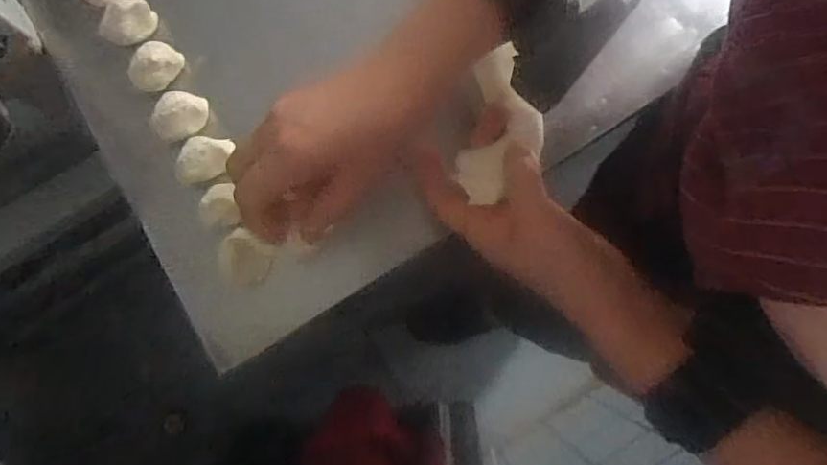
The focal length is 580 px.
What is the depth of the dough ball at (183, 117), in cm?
40.8
